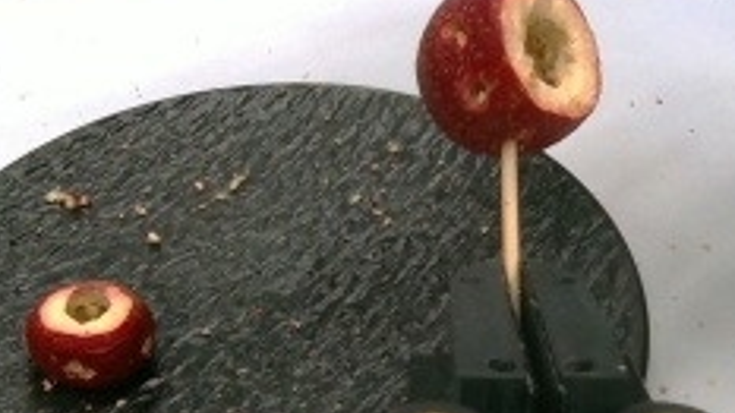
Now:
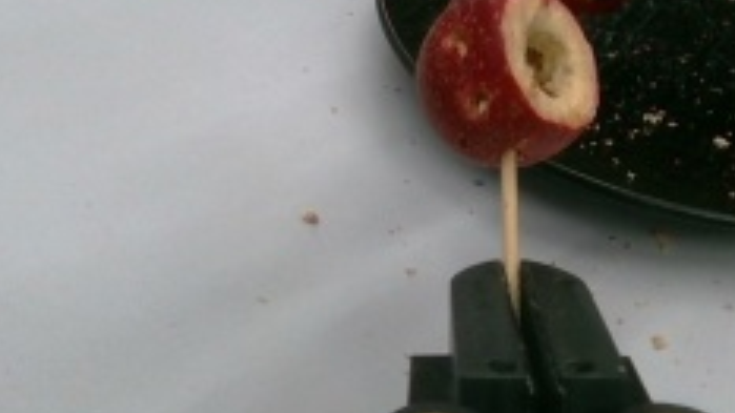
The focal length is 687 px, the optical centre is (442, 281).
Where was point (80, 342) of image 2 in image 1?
out of view
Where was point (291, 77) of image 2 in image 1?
out of view
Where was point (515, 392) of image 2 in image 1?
on the gripper
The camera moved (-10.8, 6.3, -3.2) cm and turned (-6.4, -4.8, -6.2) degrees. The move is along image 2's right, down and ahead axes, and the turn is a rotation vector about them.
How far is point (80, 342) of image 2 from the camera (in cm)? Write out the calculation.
Same point in image 1: out of view, so can't triangulate
Estimated depth ≈ 15.7 cm
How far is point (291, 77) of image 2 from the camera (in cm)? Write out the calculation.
Same point in image 1: out of view, so can't triangulate
Estimated depth ≈ 22.6 cm
